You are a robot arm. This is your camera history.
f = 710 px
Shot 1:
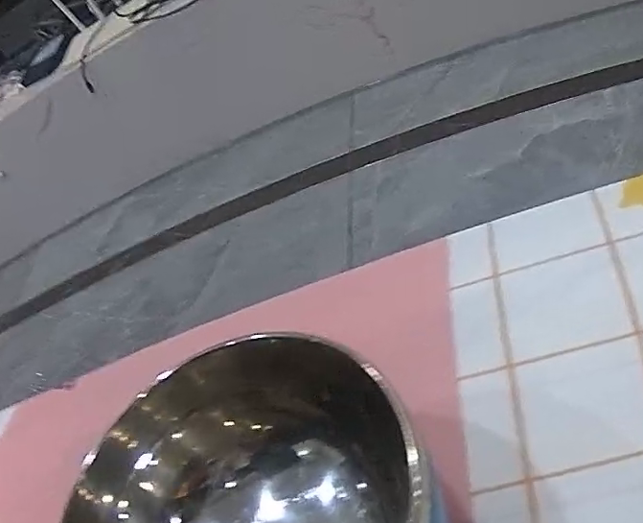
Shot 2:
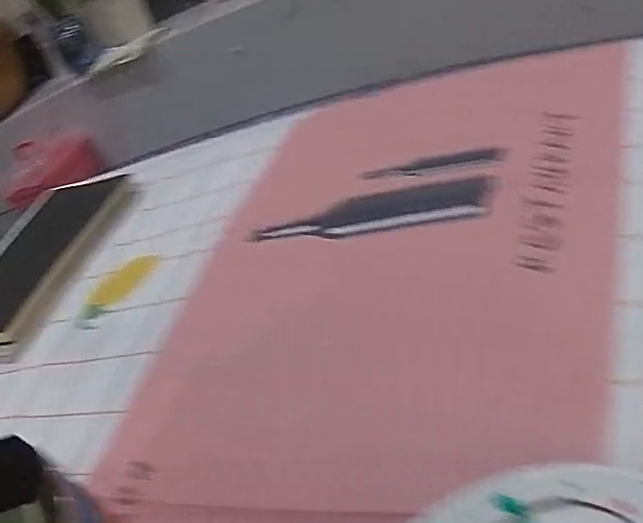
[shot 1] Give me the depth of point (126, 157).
5 feet.
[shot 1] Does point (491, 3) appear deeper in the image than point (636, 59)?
Yep.
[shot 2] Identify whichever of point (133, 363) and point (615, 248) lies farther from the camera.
Point (133, 363).
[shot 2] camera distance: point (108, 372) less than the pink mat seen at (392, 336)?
Nope.
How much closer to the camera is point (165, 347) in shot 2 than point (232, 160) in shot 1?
3 feet.
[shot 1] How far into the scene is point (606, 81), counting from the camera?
3 feet.
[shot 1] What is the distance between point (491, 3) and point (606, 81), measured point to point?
1 foot.
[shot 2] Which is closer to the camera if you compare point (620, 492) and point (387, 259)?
Point (620, 492).
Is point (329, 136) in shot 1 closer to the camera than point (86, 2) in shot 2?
Yep.
